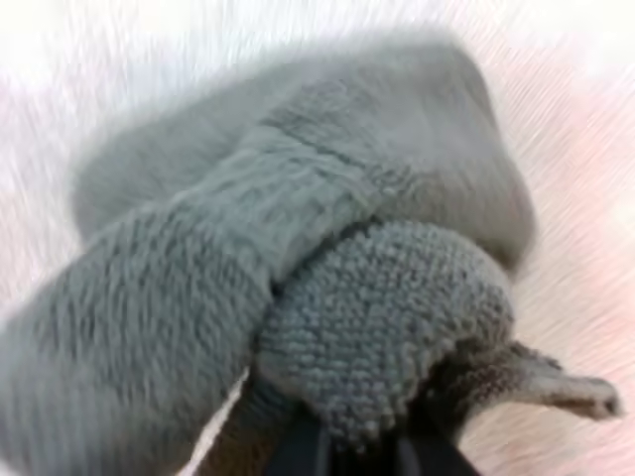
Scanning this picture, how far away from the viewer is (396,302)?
130mm

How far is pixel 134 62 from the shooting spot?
33.6cm

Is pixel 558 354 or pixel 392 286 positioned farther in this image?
pixel 558 354

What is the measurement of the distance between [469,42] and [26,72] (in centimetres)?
24.3

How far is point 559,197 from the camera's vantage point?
1.089 ft

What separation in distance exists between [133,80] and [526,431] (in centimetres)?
28.9

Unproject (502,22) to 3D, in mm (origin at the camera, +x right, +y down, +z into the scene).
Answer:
(96, -122, 329)

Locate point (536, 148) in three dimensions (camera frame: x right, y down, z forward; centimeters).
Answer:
(11.5, -5.4, 33.1)

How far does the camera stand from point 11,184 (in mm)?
333

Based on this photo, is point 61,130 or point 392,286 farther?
point 61,130

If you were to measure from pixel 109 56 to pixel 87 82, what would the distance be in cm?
1.9

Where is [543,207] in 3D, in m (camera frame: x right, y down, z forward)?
(0.119, -0.022, 0.332)

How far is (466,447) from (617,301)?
0.115 metres

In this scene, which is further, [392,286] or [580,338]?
[580,338]

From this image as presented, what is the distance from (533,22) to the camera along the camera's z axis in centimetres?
32.8

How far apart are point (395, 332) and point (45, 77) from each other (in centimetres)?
29.0

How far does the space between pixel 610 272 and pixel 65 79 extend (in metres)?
0.317

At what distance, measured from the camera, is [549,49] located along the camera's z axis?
329mm

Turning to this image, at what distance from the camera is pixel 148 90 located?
0.336 metres

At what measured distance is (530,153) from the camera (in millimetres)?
331

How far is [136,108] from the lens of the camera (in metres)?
0.336
